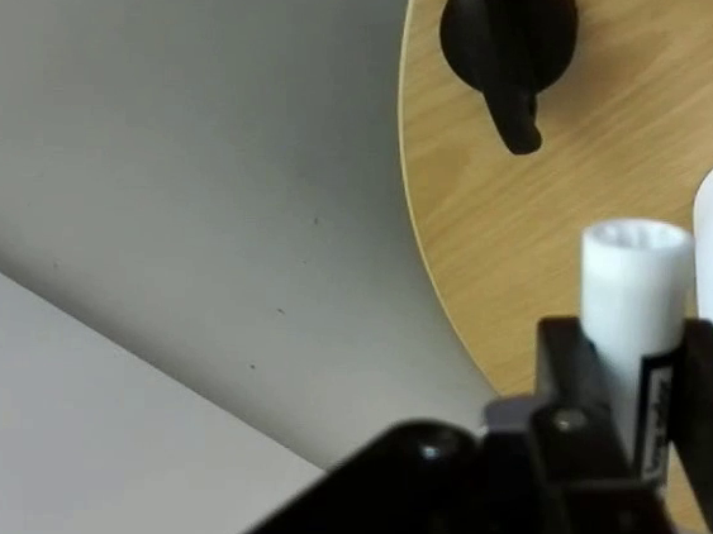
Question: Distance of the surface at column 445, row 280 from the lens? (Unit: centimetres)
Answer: 59

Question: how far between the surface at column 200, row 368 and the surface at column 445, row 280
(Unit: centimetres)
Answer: 16

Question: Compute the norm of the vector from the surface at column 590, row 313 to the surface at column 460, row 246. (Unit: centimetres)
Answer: 42

